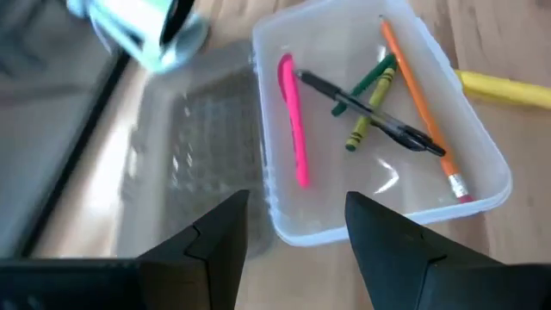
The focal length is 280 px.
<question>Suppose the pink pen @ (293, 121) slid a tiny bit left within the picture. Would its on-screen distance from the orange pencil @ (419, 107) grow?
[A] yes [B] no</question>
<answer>A</answer>
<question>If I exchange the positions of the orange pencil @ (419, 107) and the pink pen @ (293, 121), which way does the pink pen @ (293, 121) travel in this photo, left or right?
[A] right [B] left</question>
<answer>A</answer>
